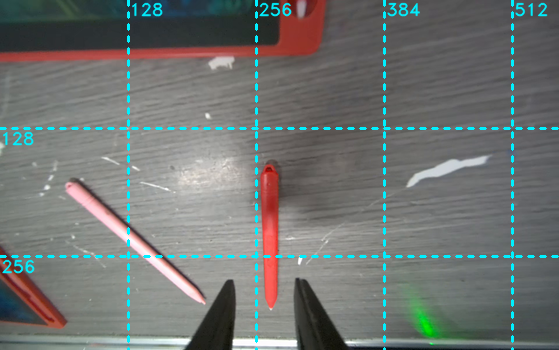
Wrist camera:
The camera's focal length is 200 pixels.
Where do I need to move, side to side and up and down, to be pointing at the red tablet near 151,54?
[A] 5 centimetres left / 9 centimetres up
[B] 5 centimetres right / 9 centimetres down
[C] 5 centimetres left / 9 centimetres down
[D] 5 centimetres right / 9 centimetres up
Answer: [A]
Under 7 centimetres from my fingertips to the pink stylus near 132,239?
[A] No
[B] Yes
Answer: [A]
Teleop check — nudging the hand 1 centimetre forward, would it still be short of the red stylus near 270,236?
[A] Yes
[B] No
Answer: [A]
